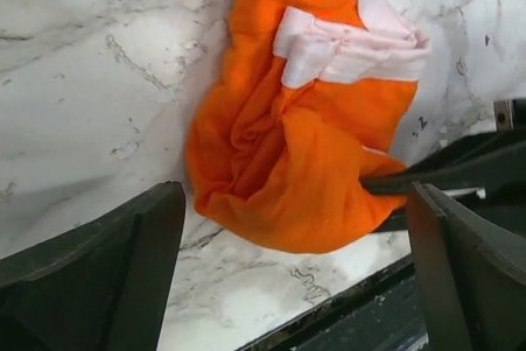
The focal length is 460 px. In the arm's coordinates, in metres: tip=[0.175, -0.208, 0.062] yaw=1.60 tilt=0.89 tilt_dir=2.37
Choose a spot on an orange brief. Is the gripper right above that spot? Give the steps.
Orange brief: at (296, 121)
Spot straight below the gripper: (246, 170)
Gap right in the picture ≈ 0.017 m
Gap up in the picture ≈ 0.016 m
Picture right, in the arm's axes = (cos(yaw), sin(yaw)) = (cos(1.60), sin(1.60)) = (-0.029, 1.000)
Picture up, in the arm's axes = (-sin(yaw), cos(yaw)) = (-1.000, -0.029)
Move = gap right × picture right + gap up × picture up = 0.017 × (-0.029, 1.000) + 0.016 × (-1.000, -0.029) = (-0.016, 0.017) m
Target = tip + move = (0.175, -0.208) + (-0.016, 0.017) = (0.159, -0.191) m
Length of the move = √((-0.016)² + 0.017²) = 0.023 m
Lined up (within 0.02 m)? 0.023 ≥ 0.02, so no
